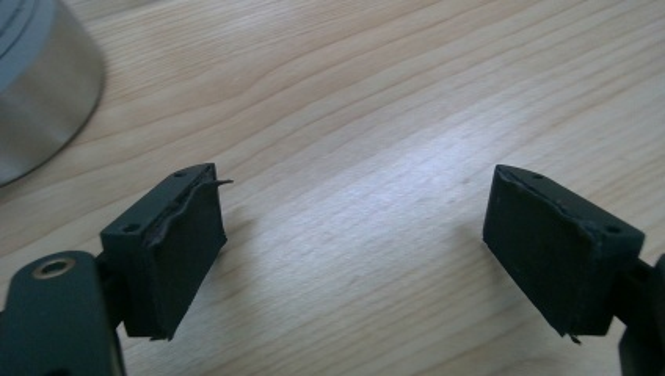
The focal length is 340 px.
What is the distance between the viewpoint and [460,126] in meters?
0.125

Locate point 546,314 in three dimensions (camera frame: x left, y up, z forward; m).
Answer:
(-0.047, -0.028, 0.074)

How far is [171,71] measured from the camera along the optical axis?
135 mm

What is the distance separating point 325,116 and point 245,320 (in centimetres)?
7.4

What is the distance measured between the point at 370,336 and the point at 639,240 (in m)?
0.065

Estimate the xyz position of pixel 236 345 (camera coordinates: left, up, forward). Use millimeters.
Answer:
(27, -44, 95)

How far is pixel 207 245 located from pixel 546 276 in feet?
0.262

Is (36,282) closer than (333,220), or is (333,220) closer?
(36,282)

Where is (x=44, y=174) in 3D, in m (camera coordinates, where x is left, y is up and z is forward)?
(0.099, 0.005, 0.116)

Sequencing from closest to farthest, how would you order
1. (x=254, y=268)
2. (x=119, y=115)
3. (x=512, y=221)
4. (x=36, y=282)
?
(x=36, y=282)
(x=512, y=221)
(x=254, y=268)
(x=119, y=115)

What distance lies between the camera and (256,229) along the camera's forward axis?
10.9 cm

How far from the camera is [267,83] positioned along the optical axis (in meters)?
0.133

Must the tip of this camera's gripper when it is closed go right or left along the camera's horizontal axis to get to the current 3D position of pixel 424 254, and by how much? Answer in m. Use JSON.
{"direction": "right", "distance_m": 0.019}

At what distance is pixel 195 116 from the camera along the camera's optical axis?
0.127 metres

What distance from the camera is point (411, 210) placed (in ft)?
0.366

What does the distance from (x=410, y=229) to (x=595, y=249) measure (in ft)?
0.173

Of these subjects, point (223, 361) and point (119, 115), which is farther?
point (119, 115)

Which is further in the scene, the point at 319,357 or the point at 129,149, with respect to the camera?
the point at 129,149

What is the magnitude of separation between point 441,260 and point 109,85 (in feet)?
0.458

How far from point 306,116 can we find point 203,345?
8.2 cm

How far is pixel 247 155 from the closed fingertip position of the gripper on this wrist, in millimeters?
43

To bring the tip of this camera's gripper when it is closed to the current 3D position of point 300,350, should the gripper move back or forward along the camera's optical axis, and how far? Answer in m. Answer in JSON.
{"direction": "back", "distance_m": 0.017}

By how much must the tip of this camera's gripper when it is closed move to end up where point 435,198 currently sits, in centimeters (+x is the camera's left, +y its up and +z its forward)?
(-2.4, -0.1, 0.2)

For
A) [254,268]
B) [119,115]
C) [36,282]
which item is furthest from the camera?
[119,115]

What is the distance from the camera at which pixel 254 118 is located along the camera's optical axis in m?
0.126

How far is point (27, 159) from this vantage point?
0.362ft

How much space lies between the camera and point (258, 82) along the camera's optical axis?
0.133 meters
